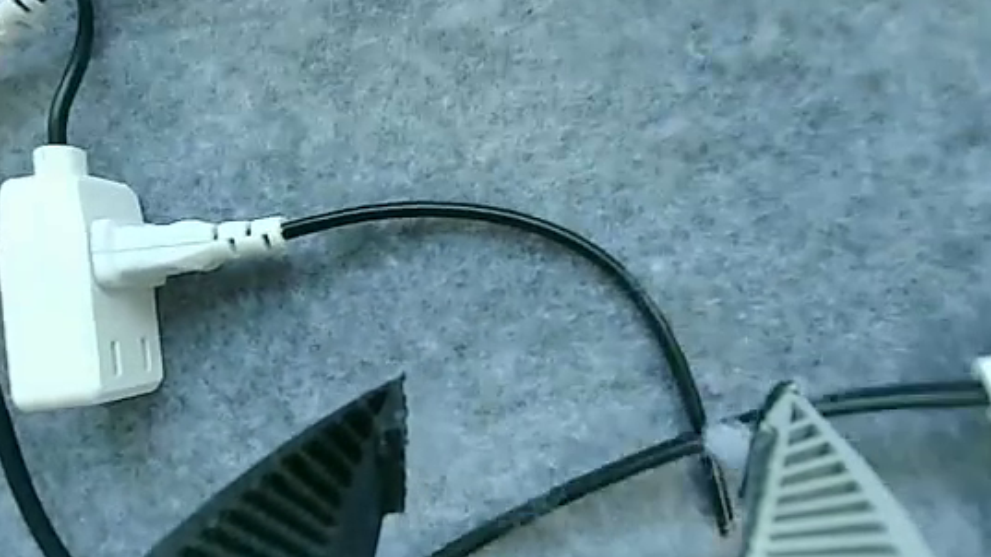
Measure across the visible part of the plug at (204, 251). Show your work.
Real size ≈ 3.9 cm
Opposite edges: (91, 254), (283, 250)
Apparent size = √((283 − 91)² + (254 − 250)²) = 192 px
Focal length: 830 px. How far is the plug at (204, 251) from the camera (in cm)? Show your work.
Distance from the camera = focal length × real size / apparent size = 830 × 3.9 / 192 = 16.9 cm
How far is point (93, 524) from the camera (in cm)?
20.2
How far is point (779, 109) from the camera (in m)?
0.165
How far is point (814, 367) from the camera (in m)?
0.161
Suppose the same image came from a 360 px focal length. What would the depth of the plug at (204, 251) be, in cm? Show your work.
Distance from the camera = focal length × real size / apparent size = 360 × 3.9 / 192 = 7.3 cm
